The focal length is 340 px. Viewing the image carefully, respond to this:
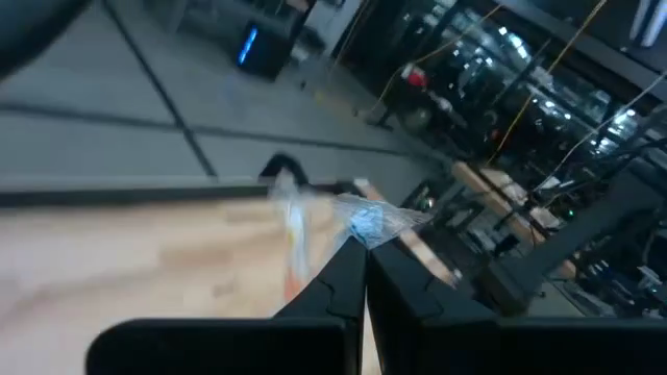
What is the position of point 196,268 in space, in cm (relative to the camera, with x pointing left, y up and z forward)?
(16.8, -9.4, 40.6)

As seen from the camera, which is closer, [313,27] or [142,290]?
[142,290]

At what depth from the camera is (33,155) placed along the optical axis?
1.41 meters

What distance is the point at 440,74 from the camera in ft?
14.60

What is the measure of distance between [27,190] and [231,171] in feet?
5.76

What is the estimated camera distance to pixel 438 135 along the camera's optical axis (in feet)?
14.83

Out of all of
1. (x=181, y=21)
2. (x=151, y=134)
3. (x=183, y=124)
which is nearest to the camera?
(x=151, y=134)

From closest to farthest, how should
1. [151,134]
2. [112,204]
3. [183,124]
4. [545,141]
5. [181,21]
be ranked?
[112,204] → [151,134] → [183,124] → [181,21] → [545,141]

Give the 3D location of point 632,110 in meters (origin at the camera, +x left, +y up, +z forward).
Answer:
(-3.136, 0.844, 3.534)

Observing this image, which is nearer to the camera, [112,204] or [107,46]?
[112,204]

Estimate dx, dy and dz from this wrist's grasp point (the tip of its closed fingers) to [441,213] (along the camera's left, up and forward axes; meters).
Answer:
(-0.646, -0.120, 1.986)

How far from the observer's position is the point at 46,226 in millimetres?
340

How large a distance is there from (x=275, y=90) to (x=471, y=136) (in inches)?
97.58

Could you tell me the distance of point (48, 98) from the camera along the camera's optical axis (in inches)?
66.23

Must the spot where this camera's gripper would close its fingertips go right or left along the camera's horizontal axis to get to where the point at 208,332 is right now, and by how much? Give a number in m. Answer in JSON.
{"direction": "left", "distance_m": 0.023}

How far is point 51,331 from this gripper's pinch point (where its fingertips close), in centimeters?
31.6

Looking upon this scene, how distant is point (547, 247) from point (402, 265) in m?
0.56

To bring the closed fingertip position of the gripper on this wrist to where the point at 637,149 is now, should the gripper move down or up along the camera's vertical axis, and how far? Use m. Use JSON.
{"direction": "up", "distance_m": 0.082}

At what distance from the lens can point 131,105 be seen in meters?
2.00

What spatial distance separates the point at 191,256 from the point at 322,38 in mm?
4779

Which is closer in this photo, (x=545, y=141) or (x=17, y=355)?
(x=17, y=355)

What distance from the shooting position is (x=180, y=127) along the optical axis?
2.11m

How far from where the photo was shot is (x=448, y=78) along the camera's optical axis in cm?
440.8

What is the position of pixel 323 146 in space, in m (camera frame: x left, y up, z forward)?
(0.112, 0.413, 3.151)

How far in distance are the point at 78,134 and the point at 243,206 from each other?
156.4 cm

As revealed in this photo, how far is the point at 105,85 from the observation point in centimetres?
201.0

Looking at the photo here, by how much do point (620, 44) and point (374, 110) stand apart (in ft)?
9.21
